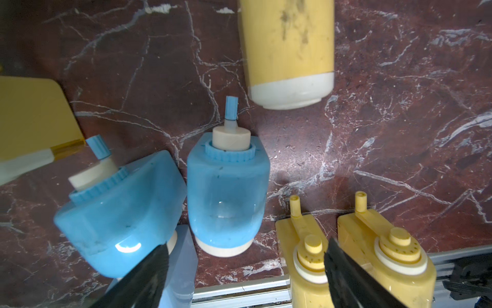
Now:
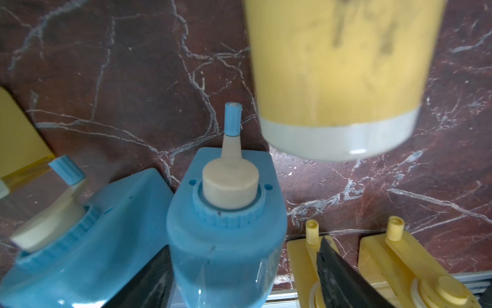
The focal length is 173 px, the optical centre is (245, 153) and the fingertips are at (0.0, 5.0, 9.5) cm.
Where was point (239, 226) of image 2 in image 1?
[238, 161]
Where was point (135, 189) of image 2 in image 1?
[154, 160]
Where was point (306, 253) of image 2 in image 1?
[291, 226]
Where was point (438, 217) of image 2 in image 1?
[396, 197]
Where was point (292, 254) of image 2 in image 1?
[279, 229]
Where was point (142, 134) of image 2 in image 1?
[159, 122]
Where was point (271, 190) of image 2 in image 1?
[259, 151]
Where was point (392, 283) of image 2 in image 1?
[361, 245]
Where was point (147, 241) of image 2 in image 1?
[162, 198]
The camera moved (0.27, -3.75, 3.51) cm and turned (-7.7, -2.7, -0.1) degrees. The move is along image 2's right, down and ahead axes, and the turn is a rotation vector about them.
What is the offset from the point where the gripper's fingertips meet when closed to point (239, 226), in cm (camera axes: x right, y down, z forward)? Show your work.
Match in image 1: (238, 161)
Lens distortion: small
With the camera's turn undone = (238, 161) rotated by (7.7, 2.7, 0.1) degrees = (246, 138)
Parallax in y = 138 − 226 = -88 px
Pixels from centre = 138 − 153 = -15 px
Depth = (focal length × move down − pixels from centre × move ahead) ÷ parallax = (173 × (-3.75) − (-15) × 3.51) ÷ (-88) = (-648.75 − (-52.65)) ÷ (-88) = -596.1 ÷ (-88) = 6.8 cm
Right of the camera ≈ -0.2 cm
Down from the camera ≈ 2.7 cm
From the fingertips = (right, down, depth) − fingertips = (-0.2, 2.7, 6.8) − (0.0, 5.0, 9.5) = (-0.2, -2.3, -2.7) cm
Between the fingers? no
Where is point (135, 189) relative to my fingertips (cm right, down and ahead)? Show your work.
Match in image 1: (154, 160)
Lens distortion: small
With the camera's turn undone = (154, 160) rotated by (7.7, 2.7, 0.1) degrees = (164, 137)
Parallax in y = 137 − 189 = -52 px
Pixels from centre = 137 − 153 = -16 px
Depth = (focal length × move down − pixels from centre × move ahead) ÷ parallax = (173 × (-3.75) − (-16) × 3.51) ÷ (-52) = (-648.75 − (-56.16)) ÷ (-52) = -592.59 ÷ (-52) = 11.4 cm
Right of the camera ≈ -7.3 cm
Down from the camera ≈ 2.2 cm
From the fingertips = (right, down, depth) − fingertips = (-7.3, 2.2, 11.4) − (0.0, 5.0, 9.5) = (-7.3, -2.8, 1.9) cm
Between the fingers? no
